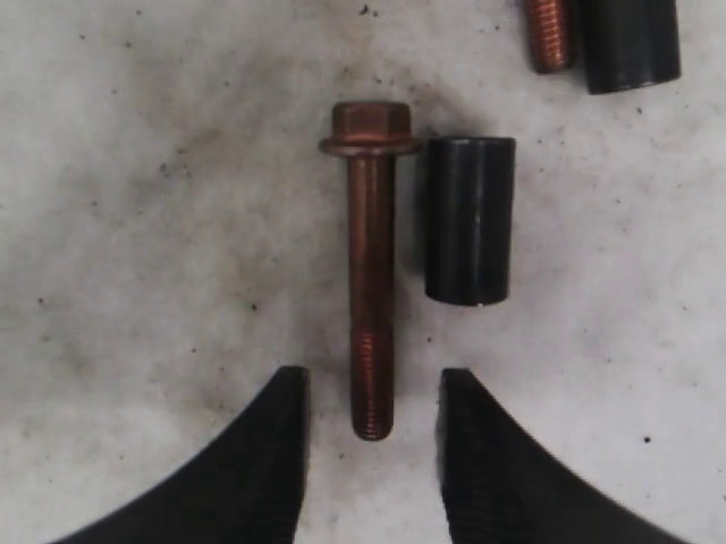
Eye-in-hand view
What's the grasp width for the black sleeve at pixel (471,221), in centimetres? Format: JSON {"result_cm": 1.7}
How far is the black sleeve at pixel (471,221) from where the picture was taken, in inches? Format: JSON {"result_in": 4.4}
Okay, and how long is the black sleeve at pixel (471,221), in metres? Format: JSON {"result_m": 0.034}
